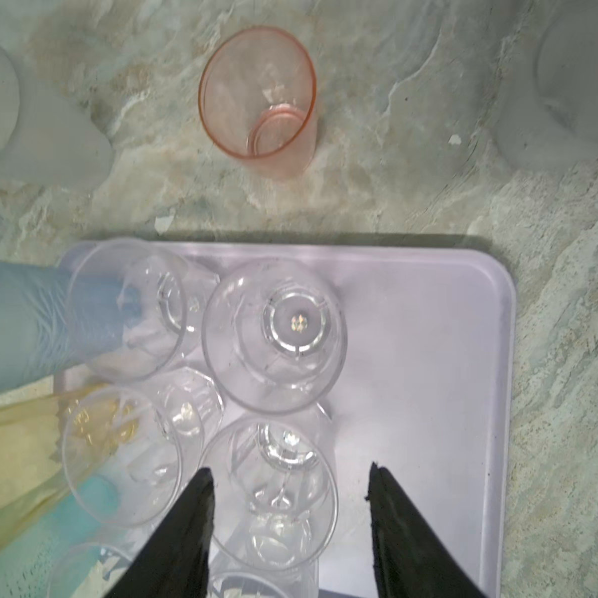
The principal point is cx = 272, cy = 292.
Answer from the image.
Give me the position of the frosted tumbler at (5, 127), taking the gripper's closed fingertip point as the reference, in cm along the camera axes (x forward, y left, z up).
[11.8, 17.9, 14.9]
